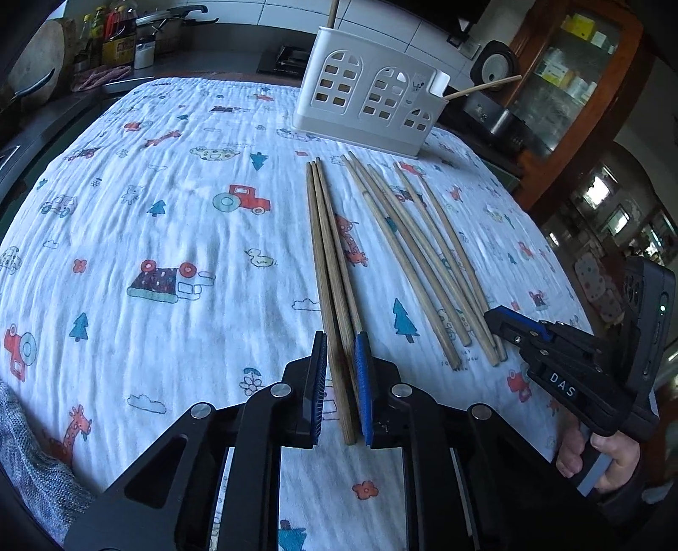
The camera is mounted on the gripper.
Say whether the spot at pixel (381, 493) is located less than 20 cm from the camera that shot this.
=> yes
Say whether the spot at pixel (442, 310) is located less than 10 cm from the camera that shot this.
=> no
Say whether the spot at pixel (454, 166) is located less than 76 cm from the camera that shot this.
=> yes
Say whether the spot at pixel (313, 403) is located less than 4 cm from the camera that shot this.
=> no
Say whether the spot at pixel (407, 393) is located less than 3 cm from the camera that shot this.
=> no
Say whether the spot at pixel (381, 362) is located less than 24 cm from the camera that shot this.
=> yes
